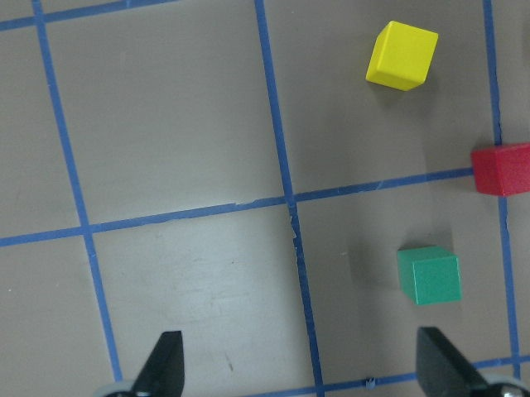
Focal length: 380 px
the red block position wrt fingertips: right by 0.224 m, then up by 0.064 m, then forward by 0.240 m
